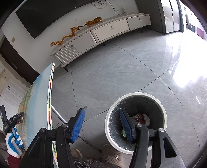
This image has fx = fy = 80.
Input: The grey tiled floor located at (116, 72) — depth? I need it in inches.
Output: 31 inches
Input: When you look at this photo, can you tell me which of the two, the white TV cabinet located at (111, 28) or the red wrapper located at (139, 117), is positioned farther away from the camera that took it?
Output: The white TV cabinet
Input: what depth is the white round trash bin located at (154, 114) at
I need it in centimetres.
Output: 30 centimetres
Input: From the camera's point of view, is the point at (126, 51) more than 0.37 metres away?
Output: Yes
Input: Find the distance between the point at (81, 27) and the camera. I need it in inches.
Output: 36 inches
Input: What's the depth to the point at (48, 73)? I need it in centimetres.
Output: 32 centimetres
